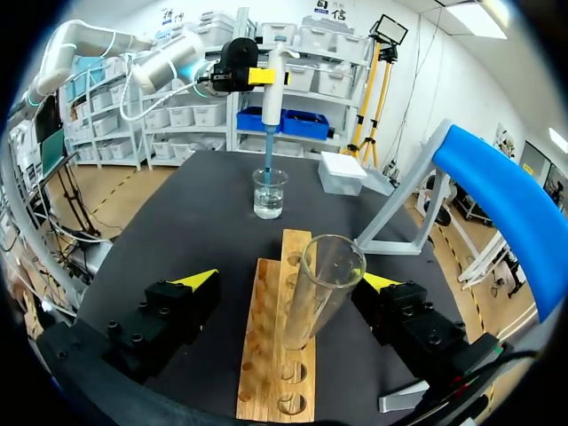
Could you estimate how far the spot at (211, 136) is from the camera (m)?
1.952 m
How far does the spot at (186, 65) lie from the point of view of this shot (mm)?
289 mm
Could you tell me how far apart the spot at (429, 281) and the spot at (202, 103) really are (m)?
2.504 m
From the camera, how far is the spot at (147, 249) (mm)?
263 mm
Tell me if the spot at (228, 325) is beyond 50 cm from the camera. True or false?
false
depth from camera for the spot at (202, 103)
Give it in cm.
185.9 cm
